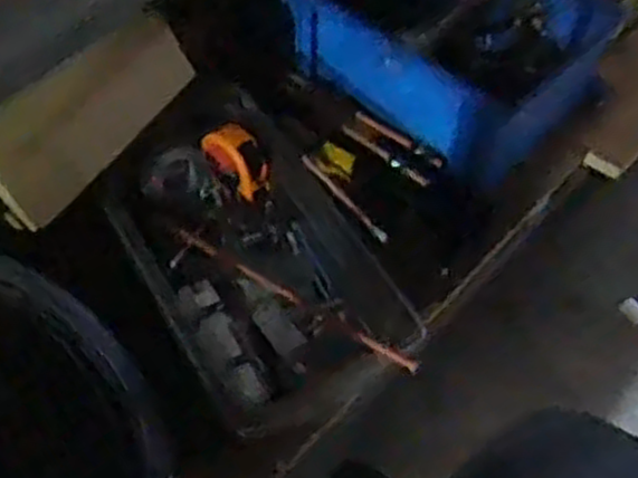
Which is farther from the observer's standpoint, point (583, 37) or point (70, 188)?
point (583, 37)

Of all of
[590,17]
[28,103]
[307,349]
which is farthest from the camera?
[590,17]

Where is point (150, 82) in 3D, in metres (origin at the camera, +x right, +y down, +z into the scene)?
(-0.144, -0.133, 0.740)

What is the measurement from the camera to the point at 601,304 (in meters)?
1.13

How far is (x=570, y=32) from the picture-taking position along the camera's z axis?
0.93 metres

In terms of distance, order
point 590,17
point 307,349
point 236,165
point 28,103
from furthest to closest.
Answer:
1. point 590,17
2. point 236,165
3. point 307,349
4. point 28,103

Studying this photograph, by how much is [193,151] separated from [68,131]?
0.586 ft

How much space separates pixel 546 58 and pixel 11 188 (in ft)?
1.86

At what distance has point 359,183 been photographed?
2.932ft

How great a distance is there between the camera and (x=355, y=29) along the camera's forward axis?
2.849ft

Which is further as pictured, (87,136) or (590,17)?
(590,17)

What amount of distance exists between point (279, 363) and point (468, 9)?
40.7 centimetres

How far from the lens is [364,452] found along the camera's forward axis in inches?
38.41

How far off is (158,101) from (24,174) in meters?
0.13

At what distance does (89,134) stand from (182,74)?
10.6 centimetres

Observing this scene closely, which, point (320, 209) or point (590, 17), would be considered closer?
point (320, 209)

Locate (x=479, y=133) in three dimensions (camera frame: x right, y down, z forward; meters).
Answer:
(0.156, -0.103, 0.873)

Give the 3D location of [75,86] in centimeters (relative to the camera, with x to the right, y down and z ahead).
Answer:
(-19.7, -12.3, 69.5)

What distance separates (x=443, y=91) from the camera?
0.85 m

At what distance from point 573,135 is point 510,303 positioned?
0.22m

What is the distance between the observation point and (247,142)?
32.21 inches

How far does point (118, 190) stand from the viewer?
2.510 ft

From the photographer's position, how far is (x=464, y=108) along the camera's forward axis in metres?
0.86
